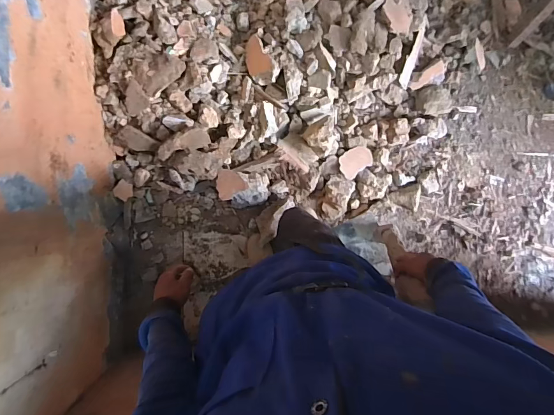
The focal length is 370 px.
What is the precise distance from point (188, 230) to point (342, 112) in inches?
30.63

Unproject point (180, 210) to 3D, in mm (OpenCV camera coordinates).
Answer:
(-386, 11, 1450)

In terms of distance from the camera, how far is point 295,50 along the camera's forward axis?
1.284 m

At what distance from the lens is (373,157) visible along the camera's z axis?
1541 mm

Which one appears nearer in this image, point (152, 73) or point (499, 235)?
point (152, 73)

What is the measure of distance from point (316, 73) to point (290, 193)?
1.529 ft

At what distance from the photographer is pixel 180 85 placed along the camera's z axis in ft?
4.050

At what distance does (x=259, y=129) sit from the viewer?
1363 mm

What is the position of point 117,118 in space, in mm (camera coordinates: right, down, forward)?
(-559, -311, 1265)

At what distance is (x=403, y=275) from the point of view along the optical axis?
2.327 feet

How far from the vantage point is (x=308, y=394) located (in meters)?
0.245

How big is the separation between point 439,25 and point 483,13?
0.249m

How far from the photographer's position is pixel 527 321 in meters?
1.598

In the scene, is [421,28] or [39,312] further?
[421,28]

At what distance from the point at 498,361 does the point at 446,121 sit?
156.3cm

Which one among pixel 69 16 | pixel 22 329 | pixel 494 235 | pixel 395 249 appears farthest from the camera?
pixel 494 235

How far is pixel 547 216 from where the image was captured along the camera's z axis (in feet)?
5.502

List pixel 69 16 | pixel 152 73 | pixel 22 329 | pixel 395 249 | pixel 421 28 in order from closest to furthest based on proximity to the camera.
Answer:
pixel 22 329
pixel 395 249
pixel 69 16
pixel 152 73
pixel 421 28

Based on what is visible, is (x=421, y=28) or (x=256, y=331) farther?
(x=421, y=28)

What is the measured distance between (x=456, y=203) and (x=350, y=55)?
77.9 centimetres

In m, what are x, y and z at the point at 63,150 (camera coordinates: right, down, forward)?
(-0.563, -0.150, 0.949)

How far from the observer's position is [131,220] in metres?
1.413

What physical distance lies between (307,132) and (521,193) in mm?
1035
